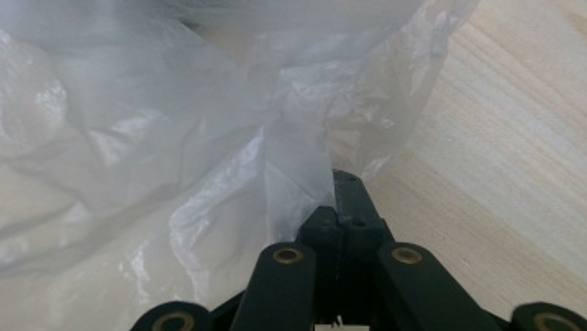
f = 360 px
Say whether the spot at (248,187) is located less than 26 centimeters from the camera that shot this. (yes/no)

Yes

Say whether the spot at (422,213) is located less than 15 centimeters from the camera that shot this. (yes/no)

Yes

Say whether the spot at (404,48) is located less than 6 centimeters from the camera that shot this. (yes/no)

No

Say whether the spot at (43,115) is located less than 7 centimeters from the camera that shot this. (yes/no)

No

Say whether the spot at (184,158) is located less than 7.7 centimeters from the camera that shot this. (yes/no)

No

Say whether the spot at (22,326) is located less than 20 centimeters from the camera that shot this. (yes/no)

Yes

